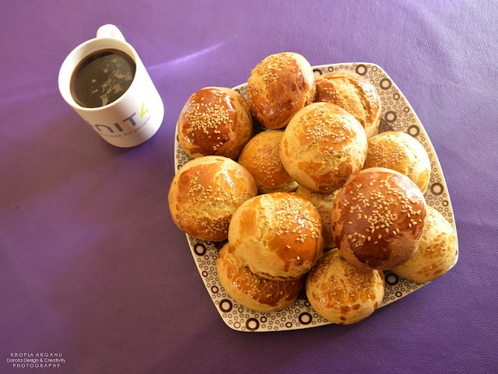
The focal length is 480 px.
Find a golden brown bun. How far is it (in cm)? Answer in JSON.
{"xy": [378, 218], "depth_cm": 40.9}
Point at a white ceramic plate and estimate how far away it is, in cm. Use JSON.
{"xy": [303, 307], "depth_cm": 46.7}
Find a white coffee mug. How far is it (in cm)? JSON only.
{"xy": [128, 107], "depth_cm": 47.8}
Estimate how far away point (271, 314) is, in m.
0.464
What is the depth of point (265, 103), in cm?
46.7
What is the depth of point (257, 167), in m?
0.473
